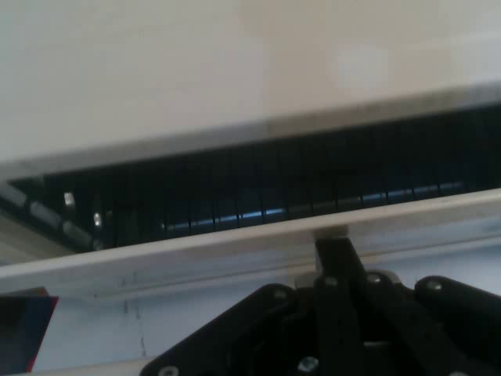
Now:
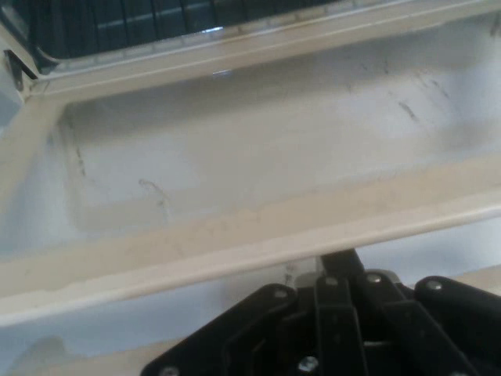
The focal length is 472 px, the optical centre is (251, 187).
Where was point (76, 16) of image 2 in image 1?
[149, 221]
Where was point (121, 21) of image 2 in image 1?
[187, 224]
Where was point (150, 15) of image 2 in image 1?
[211, 220]
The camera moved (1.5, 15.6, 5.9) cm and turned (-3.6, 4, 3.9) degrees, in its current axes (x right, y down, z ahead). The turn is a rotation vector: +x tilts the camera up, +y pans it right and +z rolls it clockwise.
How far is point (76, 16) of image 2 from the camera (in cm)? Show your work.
In image 1: (149, 221)
Lens distortion: small
Without the rotation = (149, 221) rotated by (3.6, -4, -3.9) degrees = (116, 200)
Disparity in y = 200 − 16 = 184 px
Pixels from centre = 200 − 187 = 13 px
Depth = (focal length × move down − pixels from centre × move ahead) ÷ disparity = (472 × 15.6 − 13 × 5.9) ÷ 184 = (7363.2 − 76.7) ÷ 184 = 7286.5 ÷ 184 = 39.6 cm
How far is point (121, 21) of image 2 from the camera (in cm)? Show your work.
In image 1: (187, 224)
Lens distortion: small
Without the rotation = (187, 224) rotated by (3.6, -4, -3.9) degrees = (155, 200)
Disparity in y = 200 − 21 = 179 px
Pixels from centre = 200 − 187 = 13 px
Depth = (focal length × move down − pixels from centre × move ahead) ÷ disparity = (472 × 15.6 − 13 × 5.9) ÷ 179 = (7363.2 − 76.7) ÷ 179 = 7286.5 ÷ 179 = 40.7 cm
